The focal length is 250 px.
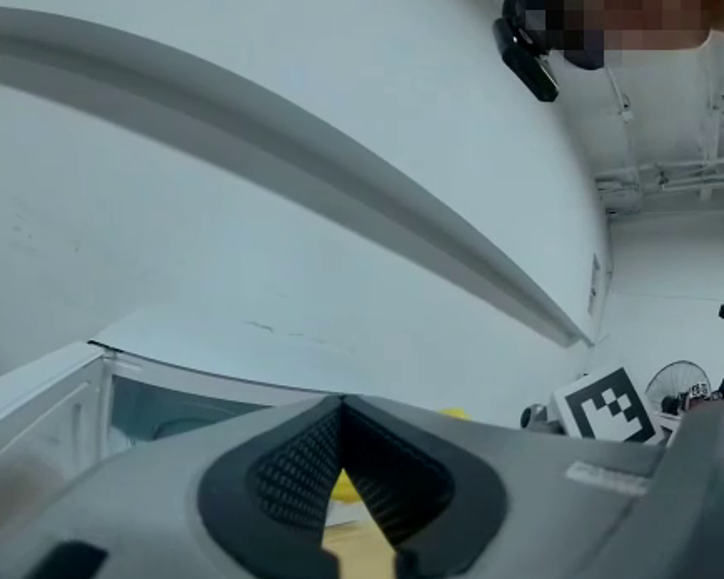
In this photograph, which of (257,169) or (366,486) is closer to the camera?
(366,486)

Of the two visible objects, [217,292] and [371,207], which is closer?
[217,292]

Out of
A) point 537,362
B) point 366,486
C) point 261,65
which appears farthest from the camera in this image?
point 537,362

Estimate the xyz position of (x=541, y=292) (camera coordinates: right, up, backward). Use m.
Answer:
(1.003, -0.026, -1.275)

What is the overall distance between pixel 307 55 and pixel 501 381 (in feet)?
5.697

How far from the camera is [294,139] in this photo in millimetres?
629

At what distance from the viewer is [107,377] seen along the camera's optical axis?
0.190 meters

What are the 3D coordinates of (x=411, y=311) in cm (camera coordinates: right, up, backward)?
(18.3, -8.1, -93.2)

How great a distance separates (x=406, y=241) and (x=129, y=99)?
965 mm

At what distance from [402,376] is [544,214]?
1152 millimetres

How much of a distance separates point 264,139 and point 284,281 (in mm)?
409

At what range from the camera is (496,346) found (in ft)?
4.258

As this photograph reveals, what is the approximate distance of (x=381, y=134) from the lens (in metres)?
0.609

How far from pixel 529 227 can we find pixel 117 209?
155.2 cm

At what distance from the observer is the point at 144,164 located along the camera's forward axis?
447 mm

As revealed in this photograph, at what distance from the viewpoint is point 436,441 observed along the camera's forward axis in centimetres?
6.9

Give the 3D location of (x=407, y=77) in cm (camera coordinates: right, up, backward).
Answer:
(16.1, 66.8, -65.0)

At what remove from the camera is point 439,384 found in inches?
41.82

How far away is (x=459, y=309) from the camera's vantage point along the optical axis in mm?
1089

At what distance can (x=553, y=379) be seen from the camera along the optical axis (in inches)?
77.85

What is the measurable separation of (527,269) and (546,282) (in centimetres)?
28.5

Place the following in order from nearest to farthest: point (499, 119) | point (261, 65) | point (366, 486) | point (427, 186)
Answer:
point (366, 486) < point (261, 65) < point (427, 186) < point (499, 119)
